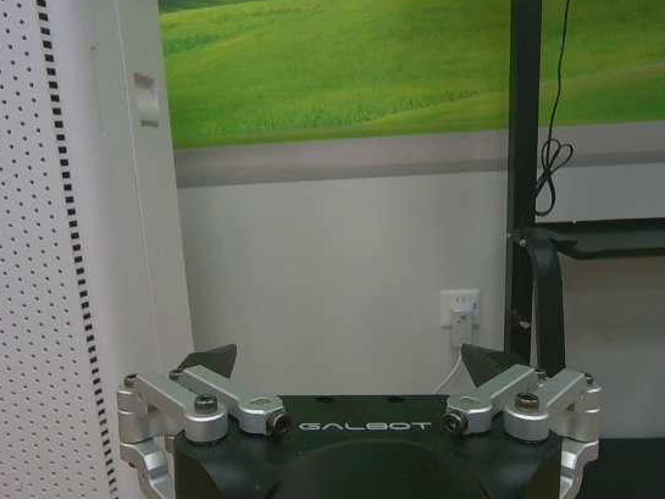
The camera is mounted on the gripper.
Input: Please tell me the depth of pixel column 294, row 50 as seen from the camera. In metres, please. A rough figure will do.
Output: 0.98 m
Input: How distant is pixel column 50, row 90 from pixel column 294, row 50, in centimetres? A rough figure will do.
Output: 57 cm
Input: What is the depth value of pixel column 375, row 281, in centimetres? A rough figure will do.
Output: 107 cm
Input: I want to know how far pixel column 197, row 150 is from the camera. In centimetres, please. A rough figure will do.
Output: 103 cm
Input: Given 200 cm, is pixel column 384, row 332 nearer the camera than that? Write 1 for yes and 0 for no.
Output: 1
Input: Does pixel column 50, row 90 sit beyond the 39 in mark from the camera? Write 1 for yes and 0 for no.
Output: 0
